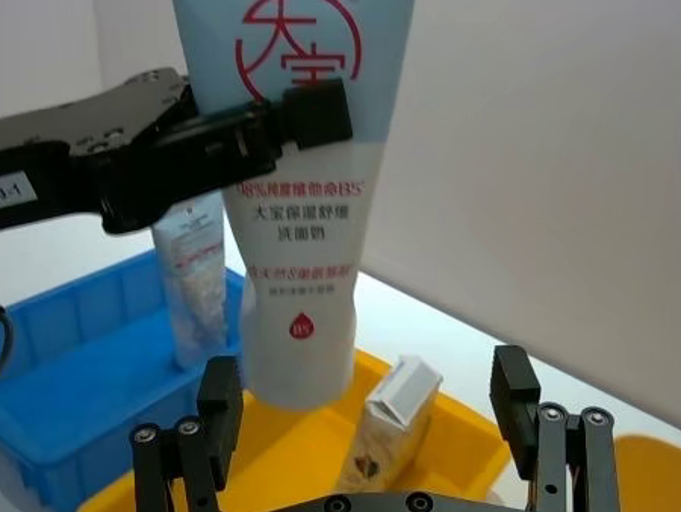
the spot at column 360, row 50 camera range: 16.6 cm
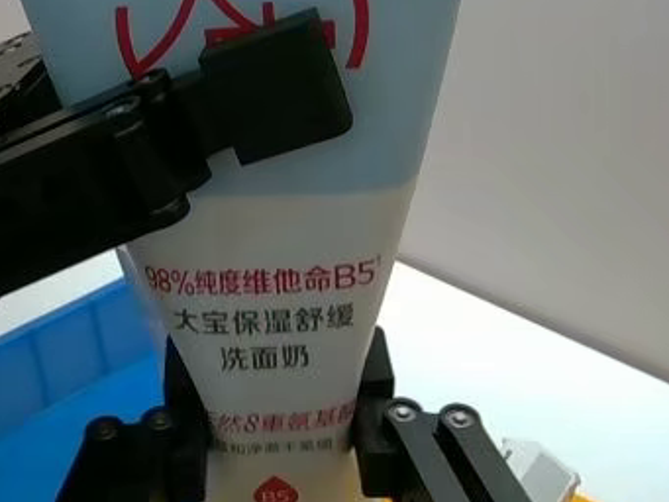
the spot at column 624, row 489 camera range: 46.7 cm
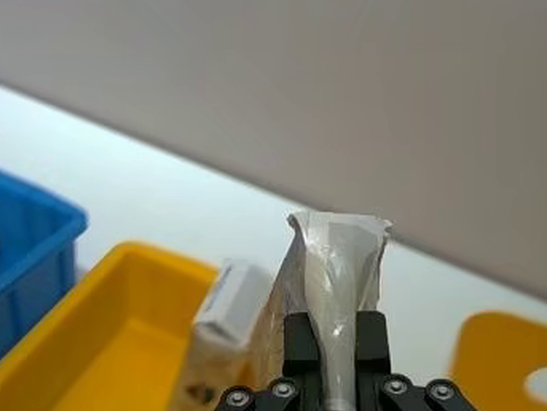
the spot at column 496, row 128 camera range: 49.3 cm
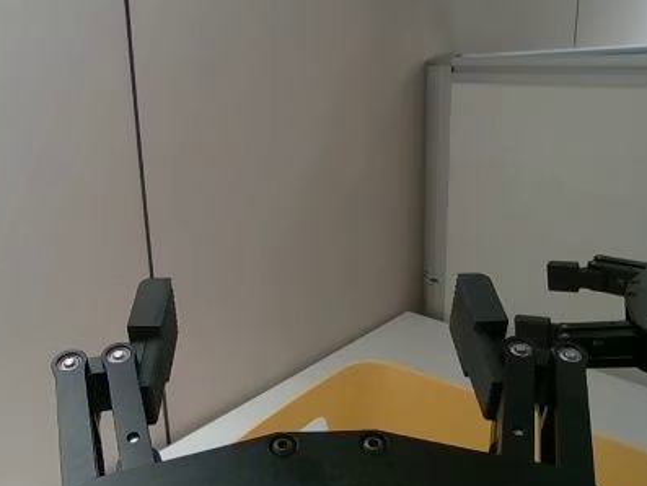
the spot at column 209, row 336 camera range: 67.5 cm
